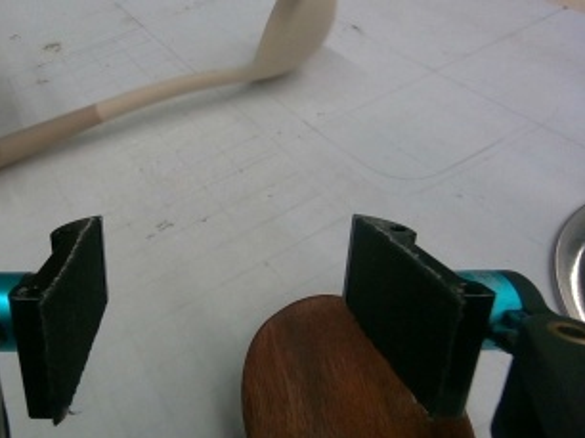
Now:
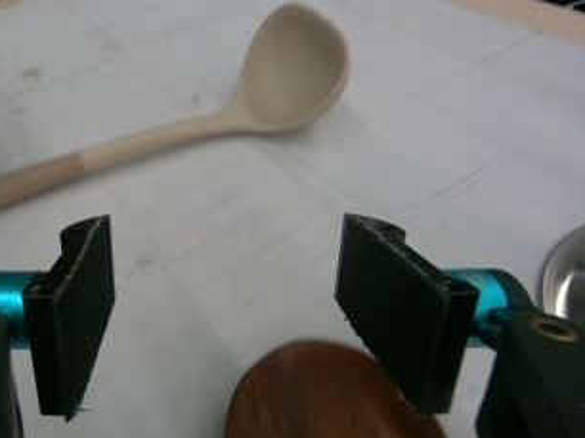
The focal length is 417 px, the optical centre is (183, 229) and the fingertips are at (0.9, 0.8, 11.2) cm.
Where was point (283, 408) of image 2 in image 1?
[300, 357]
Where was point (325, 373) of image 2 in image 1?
[342, 326]
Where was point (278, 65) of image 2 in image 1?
[299, 27]
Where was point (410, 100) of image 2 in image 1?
[429, 74]
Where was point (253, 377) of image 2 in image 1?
[271, 327]
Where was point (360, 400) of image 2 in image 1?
[375, 365]
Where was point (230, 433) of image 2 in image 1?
[248, 378]
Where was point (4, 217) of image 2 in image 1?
[30, 168]
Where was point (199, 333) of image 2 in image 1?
[217, 292]
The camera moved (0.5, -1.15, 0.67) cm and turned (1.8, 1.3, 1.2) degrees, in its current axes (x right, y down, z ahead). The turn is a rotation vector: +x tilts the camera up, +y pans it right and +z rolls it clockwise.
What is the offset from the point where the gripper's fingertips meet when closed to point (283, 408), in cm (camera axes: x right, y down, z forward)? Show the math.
In image 1: (300, 357)
Lens distortion: small
Corrected for the turn = (300, 357) rotated by (-1.8, -1.3, -1.2) degrees = (294, 368)
Shift in y = 368 - 408 = -40 px
Pixels from centre = 368 - 229 = 139 px
Depth = (focal length × move down - pixels from centre × move ahead) / shift = (417 × (-1.15) - 139 × 0.67) / (-40) = (-479.55 - 93.13) / (-40) = -572.68 / (-40) = 14.3 cm
Right of the camera = (x - centre x) × depth / focal length = (283 - 183) × 14.3 / 417 = 3.4 cm
Down from the camera = (y - centre y) × depth / focal length = (408 - 229) × 14.3 / 417 = 6.1 cm
Offset = (right, down, depth) - fingertips = (3.4, 6.1, 14.3) - (0.9, 0.8, 11.2) = (2.5, 5.3, 3.1) cm
Between the fingers? no
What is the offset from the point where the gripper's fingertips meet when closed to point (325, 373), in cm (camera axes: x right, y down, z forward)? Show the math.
In image 1: (342, 326)
Lens distortion: small
Corrected for the turn = (342, 326) rotated by (-1.8, -1.3, -1.2) degrees = (335, 336)
Shift in y = 336 - 373 = -37 px
Pixels from centre = 336 - 229 = 107 px
Depth = (focal length × move down - pixels from centre × move ahead) / shift = (417 × (-1.15) - 107 × 0.67) / (-37) = (-479.55 - 71.69) / (-37) = -551.24 / (-37) = 14.9 cm
Right of the camera = (x - centre x) × depth / focal length = (325 - 183) × 14.9 / 417 = 5.1 cm
Down from the camera = (y - centre y) × depth / focal length = (373 - 229) × 14.9 / 417 = 5.1 cm
Offset = (right, down, depth) - fingertips = (5.1, 5.1, 14.9) - (0.9, 0.8, 11.2) = (4.2, 4.3, 3.7) cm
Between the fingers? no
